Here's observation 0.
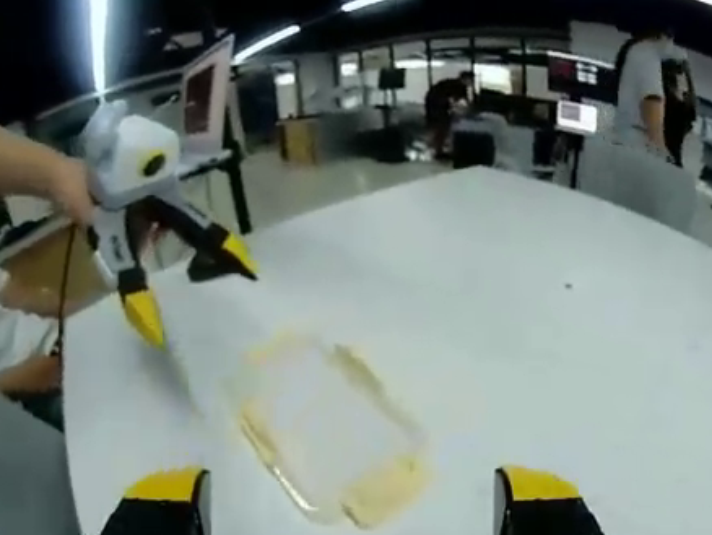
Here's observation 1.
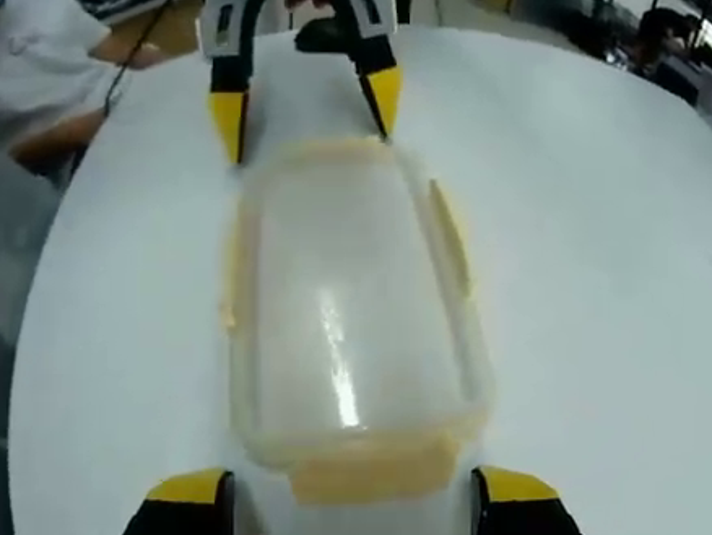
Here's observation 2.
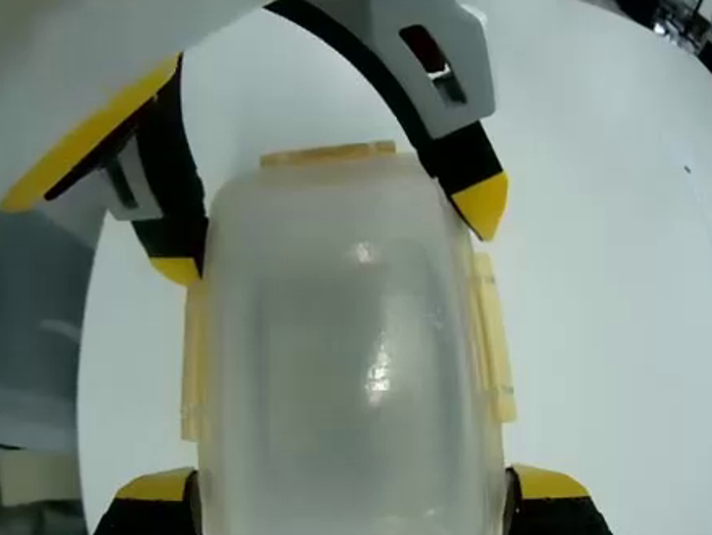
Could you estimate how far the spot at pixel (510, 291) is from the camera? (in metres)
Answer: 0.2 m, roughly.
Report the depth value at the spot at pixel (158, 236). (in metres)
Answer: It's roughly 0.1 m from the lens.
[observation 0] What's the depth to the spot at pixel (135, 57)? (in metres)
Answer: 3.7 m from the camera.
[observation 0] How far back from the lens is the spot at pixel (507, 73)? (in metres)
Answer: Somewhere near 3.8 m.
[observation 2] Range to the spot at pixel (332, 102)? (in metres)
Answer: 0.3 m.
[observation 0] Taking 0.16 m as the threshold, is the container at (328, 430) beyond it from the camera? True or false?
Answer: True.
